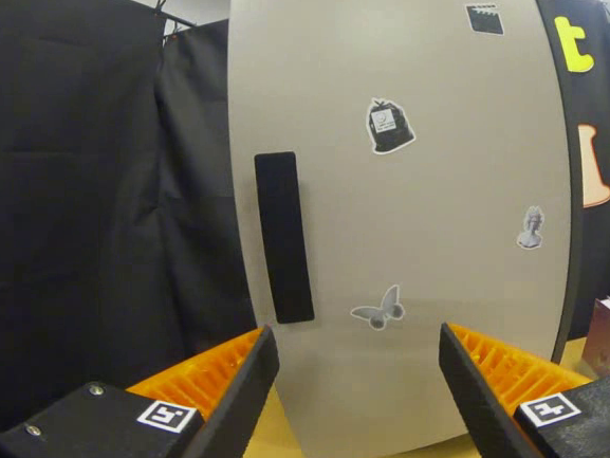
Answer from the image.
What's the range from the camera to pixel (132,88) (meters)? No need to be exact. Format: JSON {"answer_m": 0.95}
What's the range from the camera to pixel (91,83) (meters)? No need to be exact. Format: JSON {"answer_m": 0.81}
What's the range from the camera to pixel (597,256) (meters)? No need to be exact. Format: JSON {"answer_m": 0.80}
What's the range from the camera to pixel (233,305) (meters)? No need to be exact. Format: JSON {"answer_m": 0.98}
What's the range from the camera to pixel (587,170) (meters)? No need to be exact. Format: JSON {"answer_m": 0.79}
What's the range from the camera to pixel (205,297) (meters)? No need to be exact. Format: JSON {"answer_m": 1.00}
